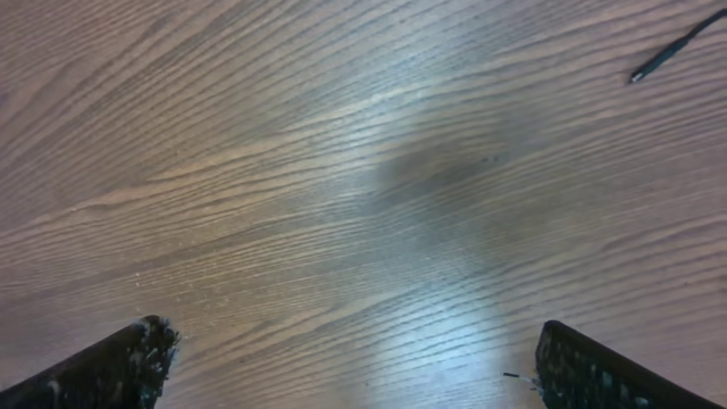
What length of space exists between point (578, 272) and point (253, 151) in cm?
28.7

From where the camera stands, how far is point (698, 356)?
29.5 cm

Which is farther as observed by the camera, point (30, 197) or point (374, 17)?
point (30, 197)

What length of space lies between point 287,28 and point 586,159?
0.822 ft

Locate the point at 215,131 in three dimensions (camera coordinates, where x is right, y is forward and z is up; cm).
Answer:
(-12.6, 31.9, 6.2)

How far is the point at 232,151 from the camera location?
32.0 cm

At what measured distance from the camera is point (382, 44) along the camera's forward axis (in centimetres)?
28.1

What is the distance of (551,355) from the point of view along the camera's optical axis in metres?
0.089

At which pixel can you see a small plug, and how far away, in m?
[662, 57], 0.251 m

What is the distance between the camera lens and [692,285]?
0.283 meters

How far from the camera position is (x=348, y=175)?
0.308 metres

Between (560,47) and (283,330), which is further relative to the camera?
(283,330)

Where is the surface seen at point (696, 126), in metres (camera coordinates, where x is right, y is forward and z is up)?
(0.239, 0.259, 0.054)

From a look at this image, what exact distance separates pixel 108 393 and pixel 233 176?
0.891 feet

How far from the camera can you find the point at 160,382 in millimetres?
86

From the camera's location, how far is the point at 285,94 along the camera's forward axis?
302mm

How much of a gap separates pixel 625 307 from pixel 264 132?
330 mm

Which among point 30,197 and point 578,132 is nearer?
point 578,132
